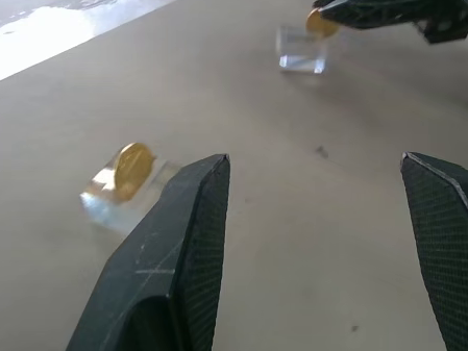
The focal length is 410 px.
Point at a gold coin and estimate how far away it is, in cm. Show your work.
Position in the image: (133, 166)
Edge pixels: (119, 199), (143, 144)
Span in the image = sqrt((143 - 119)^2 + (199 - 144)^2) = 60 px
True span: about 2.5 cm
Distance from the camera = focal length * true span / span in the image = 410 * 2.5 / 60 = 17.1 cm
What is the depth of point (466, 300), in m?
0.070
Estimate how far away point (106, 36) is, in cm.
27.3
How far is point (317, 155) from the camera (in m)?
0.219
